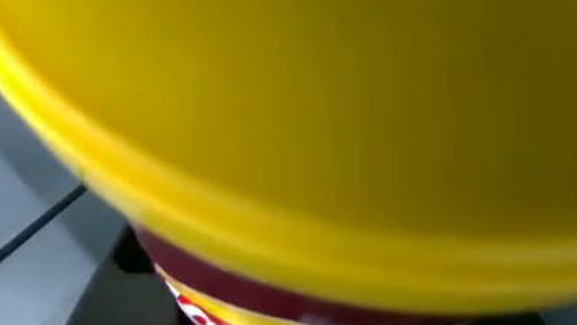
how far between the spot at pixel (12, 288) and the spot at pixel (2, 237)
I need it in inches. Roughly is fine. about 1 inch
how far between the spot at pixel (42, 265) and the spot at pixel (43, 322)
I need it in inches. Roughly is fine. about 1 inch
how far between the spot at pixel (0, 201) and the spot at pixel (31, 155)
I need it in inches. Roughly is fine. about 1 inch
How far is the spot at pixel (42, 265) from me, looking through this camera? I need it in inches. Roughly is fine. about 9 inches
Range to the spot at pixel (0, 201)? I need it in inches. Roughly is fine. about 9 inches
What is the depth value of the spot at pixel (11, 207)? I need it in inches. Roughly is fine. about 9 inches
